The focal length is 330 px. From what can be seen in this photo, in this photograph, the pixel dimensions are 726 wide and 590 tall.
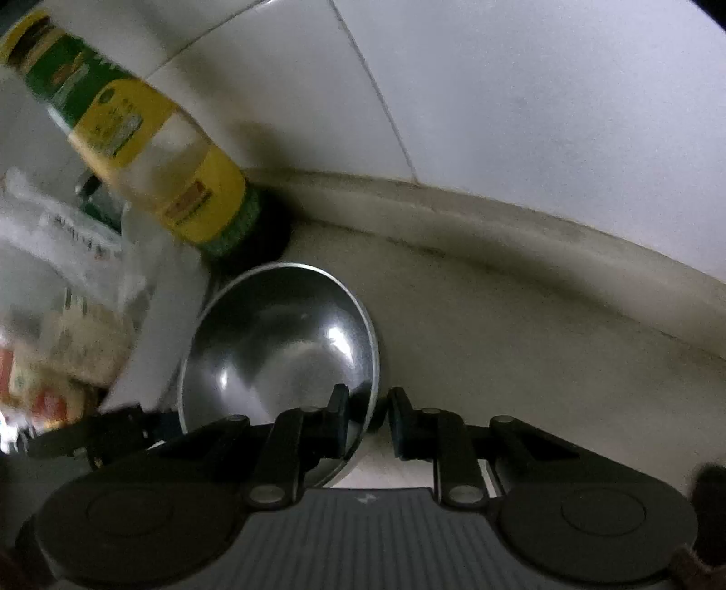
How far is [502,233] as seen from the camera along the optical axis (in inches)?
6.01

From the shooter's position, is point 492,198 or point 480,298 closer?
point 492,198

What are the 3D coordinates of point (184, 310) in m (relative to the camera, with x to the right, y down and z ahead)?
(-0.136, -0.003, 0.229)

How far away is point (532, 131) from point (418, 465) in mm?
158

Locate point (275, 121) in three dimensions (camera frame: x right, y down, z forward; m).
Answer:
(-0.055, -0.117, 0.177)

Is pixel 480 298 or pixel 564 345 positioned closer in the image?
pixel 564 345

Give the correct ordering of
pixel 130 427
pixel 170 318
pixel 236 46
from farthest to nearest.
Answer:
pixel 170 318
pixel 130 427
pixel 236 46

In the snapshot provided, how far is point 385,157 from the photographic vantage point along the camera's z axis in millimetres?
167

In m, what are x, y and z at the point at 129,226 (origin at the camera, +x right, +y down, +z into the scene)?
(-0.213, -0.079, 0.245)

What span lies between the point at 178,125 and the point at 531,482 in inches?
8.71

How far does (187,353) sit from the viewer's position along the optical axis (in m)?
0.147

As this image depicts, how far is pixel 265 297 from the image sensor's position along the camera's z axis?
0.157 metres

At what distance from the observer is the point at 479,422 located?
15.4 cm

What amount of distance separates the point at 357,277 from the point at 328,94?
0.376ft

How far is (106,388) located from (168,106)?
0.200 m

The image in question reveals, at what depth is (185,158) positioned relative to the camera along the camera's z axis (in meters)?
0.162

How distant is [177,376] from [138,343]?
4.9 cm

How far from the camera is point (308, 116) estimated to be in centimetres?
16.1

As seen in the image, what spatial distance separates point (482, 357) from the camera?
0.545 feet

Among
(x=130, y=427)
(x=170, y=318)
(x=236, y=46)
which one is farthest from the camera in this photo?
(x=170, y=318)

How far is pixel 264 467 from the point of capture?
64mm

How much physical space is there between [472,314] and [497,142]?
0.092 metres

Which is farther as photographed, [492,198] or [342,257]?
[342,257]
